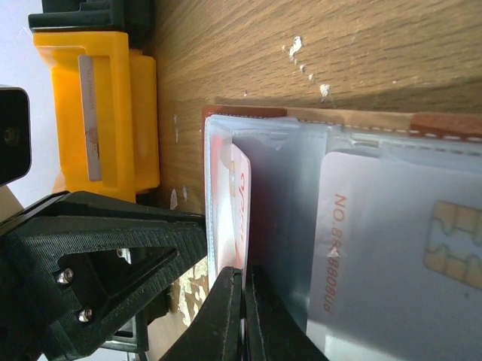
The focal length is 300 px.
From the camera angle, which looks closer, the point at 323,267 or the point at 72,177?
the point at 323,267

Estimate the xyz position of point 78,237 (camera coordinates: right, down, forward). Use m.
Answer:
(-0.069, 0.023, 0.123)

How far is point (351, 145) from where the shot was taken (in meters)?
0.062

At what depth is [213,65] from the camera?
0.135 meters

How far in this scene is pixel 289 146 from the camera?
0.087 meters

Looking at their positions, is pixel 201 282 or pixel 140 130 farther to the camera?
pixel 140 130

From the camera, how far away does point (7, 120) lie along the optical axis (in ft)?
0.432

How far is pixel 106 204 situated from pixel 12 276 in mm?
49

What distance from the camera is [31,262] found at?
0.120 m

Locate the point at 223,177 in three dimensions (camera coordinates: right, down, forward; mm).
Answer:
(-7, -1, 108)

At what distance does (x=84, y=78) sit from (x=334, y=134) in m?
0.190

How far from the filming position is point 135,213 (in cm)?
14.6

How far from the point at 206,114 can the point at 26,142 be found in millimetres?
92

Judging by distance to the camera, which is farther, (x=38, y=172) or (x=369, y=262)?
(x=38, y=172)

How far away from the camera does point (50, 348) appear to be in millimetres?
133

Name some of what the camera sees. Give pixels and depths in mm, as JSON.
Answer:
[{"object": "white card", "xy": [377, 257], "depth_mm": 52}]

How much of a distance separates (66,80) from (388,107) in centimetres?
33.8

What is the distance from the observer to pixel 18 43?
524 mm
